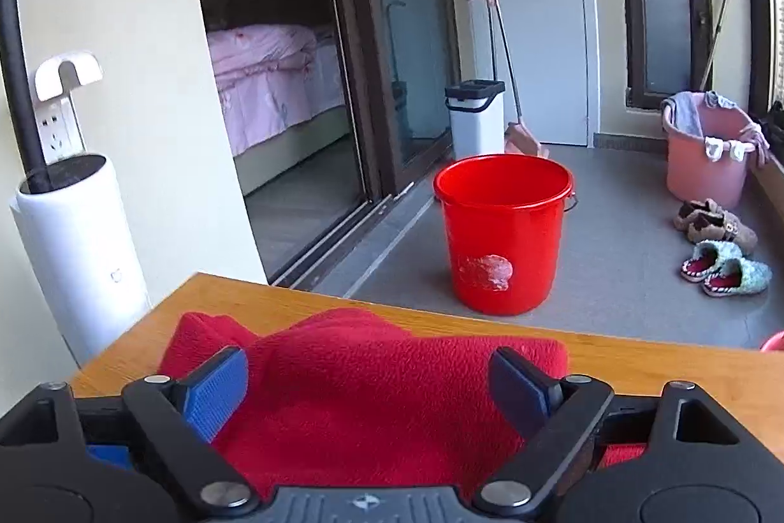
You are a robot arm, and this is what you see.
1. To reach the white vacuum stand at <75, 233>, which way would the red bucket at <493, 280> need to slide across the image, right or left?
left
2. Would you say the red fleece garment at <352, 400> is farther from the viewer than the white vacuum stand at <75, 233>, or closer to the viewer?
closer
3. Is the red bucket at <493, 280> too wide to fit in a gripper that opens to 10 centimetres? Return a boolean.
true
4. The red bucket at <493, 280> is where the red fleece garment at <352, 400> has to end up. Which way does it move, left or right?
right
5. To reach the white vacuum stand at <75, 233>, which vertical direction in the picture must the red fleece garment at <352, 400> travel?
up
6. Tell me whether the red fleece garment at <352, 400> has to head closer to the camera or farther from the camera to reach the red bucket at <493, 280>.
farther
